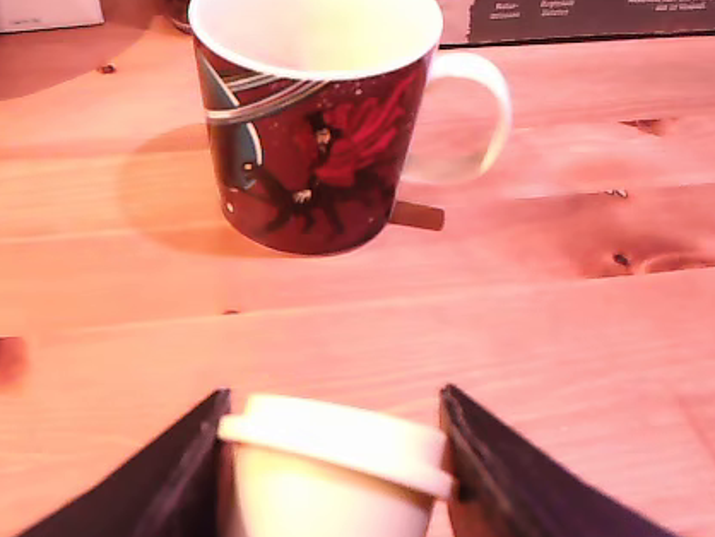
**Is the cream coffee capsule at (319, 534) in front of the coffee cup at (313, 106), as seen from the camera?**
yes

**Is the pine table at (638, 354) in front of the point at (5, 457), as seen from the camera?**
no

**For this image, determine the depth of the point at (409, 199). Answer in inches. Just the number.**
12.2

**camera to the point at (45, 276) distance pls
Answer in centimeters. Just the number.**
26.4

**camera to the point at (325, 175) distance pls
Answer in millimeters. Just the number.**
255

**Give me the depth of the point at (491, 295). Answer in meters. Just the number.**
0.276

